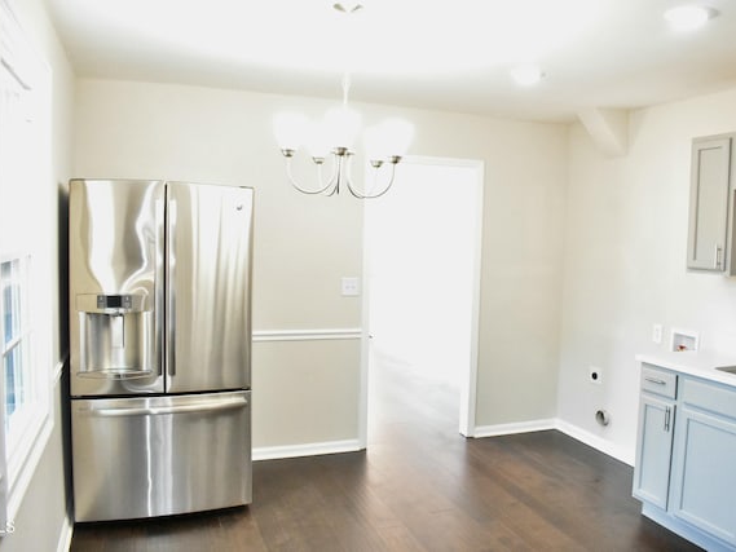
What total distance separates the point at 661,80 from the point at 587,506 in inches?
95.8

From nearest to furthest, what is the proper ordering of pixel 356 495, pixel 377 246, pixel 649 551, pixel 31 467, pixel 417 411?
pixel 31 467 → pixel 649 551 → pixel 356 495 → pixel 417 411 → pixel 377 246

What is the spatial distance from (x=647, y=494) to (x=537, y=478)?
73cm

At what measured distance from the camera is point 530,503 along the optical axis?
3.49 meters

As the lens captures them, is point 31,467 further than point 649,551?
No

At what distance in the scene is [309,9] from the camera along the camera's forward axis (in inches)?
94.1

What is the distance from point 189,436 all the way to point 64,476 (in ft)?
1.97

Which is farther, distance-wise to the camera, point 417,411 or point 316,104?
point 417,411

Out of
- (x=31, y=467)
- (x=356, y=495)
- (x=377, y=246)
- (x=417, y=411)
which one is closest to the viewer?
(x=31, y=467)

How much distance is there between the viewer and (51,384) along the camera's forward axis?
260 cm

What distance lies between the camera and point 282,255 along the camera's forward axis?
4.05 meters

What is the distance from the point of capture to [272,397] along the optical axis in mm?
4092

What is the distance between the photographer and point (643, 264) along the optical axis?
4.02 m

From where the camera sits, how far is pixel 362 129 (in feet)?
13.6

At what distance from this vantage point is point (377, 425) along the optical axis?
4.86m

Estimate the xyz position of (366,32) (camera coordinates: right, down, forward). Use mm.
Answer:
(-5, -1059, 2638)

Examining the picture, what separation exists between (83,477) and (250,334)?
1.07 meters

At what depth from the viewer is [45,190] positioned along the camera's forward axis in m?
2.53

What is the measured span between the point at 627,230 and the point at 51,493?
146 inches

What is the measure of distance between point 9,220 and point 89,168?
5.92ft

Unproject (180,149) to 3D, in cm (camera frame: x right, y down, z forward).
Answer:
(-117, -79, 381)

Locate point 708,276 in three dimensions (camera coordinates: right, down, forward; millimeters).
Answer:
(2032, 0, 3555)

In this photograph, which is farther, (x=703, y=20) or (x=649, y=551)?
(x=649, y=551)
